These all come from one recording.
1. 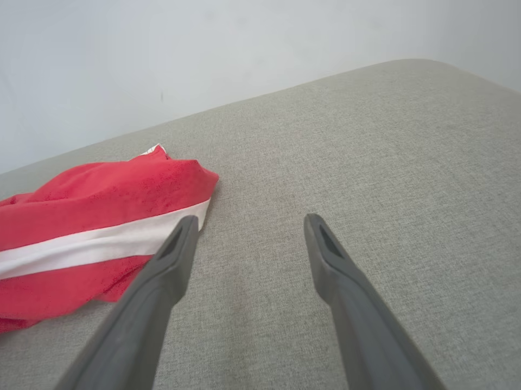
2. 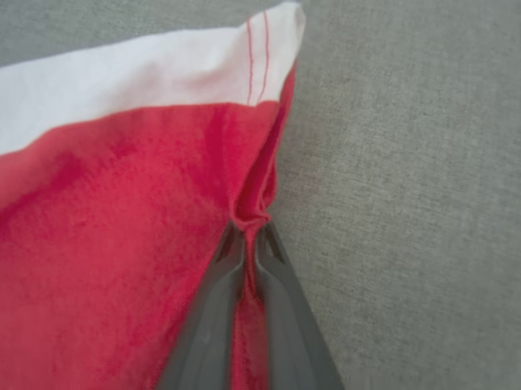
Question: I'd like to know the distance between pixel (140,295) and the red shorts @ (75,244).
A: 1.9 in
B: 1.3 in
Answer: B

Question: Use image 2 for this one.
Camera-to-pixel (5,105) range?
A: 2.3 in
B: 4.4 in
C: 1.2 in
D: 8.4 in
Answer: B

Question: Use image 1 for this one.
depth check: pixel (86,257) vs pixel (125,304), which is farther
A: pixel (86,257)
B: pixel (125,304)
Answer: A

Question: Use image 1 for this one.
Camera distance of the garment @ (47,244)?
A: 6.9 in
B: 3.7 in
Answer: A

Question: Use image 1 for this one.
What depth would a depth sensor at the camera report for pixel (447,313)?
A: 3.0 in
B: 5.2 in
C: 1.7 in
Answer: B

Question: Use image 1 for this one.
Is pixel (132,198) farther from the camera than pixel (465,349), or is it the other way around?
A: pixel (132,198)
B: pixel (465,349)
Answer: A

